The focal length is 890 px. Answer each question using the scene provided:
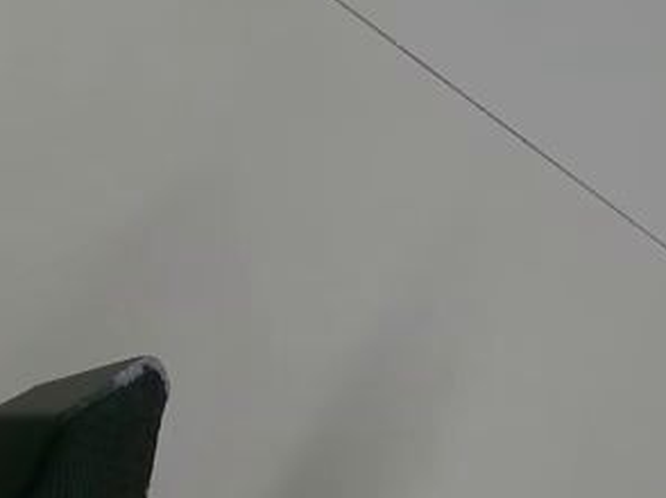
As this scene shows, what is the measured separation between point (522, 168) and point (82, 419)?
20.9cm

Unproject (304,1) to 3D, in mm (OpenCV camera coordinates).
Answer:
(-8, -71, 262)

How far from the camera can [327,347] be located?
0.21 meters

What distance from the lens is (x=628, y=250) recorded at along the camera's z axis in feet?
0.88

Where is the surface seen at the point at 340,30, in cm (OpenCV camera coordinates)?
(0.3, -6.3, 26.2)

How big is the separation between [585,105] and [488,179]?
5.8 centimetres

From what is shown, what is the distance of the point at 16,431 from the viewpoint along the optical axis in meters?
0.07

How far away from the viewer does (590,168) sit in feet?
0.92

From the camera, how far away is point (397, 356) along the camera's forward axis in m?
0.22

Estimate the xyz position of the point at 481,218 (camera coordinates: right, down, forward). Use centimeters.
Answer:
(4.2, -0.9, 25.1)

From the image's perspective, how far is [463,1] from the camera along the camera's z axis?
291 mm

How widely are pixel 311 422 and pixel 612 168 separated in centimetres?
14.3

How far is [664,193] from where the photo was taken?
28.9 centimetres

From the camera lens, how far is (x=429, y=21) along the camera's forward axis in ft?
0.92

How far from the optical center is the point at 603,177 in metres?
0.28
